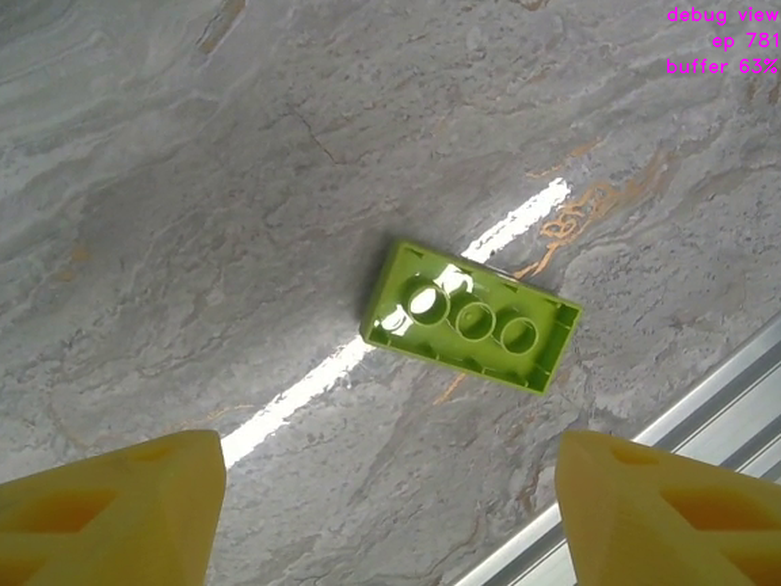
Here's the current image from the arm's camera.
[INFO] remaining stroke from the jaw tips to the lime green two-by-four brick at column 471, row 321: 73 millimeters
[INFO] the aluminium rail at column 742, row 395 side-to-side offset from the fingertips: right 139 millimeters
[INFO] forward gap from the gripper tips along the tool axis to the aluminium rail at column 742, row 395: 97 millimeters
